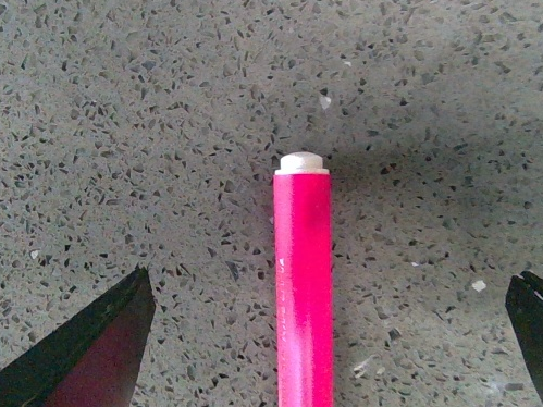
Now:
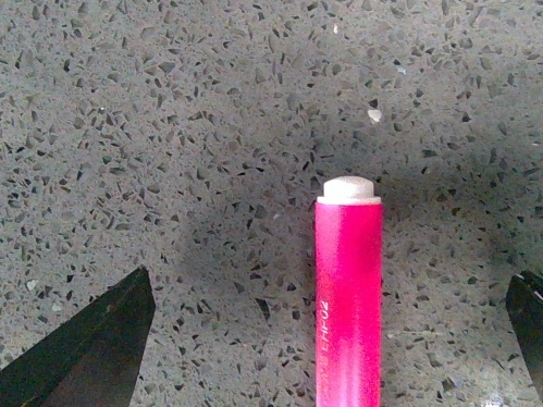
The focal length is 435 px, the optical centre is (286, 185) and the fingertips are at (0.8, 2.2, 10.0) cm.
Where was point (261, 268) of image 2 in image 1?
[230, 235]
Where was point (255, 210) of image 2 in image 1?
[224, 185]
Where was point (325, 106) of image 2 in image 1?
[283, 94]
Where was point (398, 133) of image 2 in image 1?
[346, 116]
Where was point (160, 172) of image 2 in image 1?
[144, 154]
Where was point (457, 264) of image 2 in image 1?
[399, 229]
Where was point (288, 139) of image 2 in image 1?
[252, 124]
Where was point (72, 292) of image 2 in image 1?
[69, 259]
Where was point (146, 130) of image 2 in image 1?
[131, 118]
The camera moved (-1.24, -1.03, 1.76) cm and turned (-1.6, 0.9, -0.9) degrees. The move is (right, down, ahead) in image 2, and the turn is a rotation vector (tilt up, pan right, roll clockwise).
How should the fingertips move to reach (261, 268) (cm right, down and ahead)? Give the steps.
Match in image 1: (230, 235)
Lens distortion: small
Corrected for the turn = (230, 235) rotated by (1.6, -0.9, 0.9) degrees = (223, 222)
Shift in y = 222 - 268 = -46 px
Pixels from centre = 222 - 185 = 37 px
Depth = (focal length * move down - pixels from centre * move ahead) / shift = (435 * (-1.03) - 37 * 1.76) / (-46) = (-448.05 - 65.12) / (-46) = -513.17 / (-46) = 11.2 cm
Right of the camera = (x - centre x) * depth / focal length = (261 - 286) * 11.2 / 435 = -0.6 cm
Down from the camera = (y - centre y) * depth / focal length = (268 - 185) * 11.2 / 435 = 2.1 cm
Offset = (right, down, depth) - fingertips = (-0.6, 2.1, 11.2) - (0.8, 2.2, 10.0) = (-1.4, -0.1, 1.2) cm
If I closed now, would that point be between the fingertips? maybe
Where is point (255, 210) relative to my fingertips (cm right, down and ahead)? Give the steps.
Match in image 1: (224, 185)
Lens distortion: small
Corrected for the turn = (224, 185) rotated by (1.6, -0.9, 0.9) degrees = (217, 172)
Shift in x = 217 - 255 = -38 px
Pixels from centre = 217 - 286 = -69 px
Depth = (focal length * move right - pixels from centre * move ahead) / shift = (435 * (-1.24) - (-69) * 1.76) / (-38) = (-539.4 - (-121.44)) / (-38) = -417.96 / (-38) = 11.0 cm
Right of the camera = (x - centre x) * depth / focal length = (255 - 286) * 11.0 / 435 = -0.8 cm
Down from the camera = (y - centre y) * depth / focal length = (210 - 185) * 11.0 / 435 = 0.6 cm
Offset = (right, down, depth) - fingertips = (-0.8, 0.6, 11.0) - (0.8, 2.2, 10.0) = (-1.6, -1.6, 1.0) cm
If I closed now, would that point be between the fingertips? no
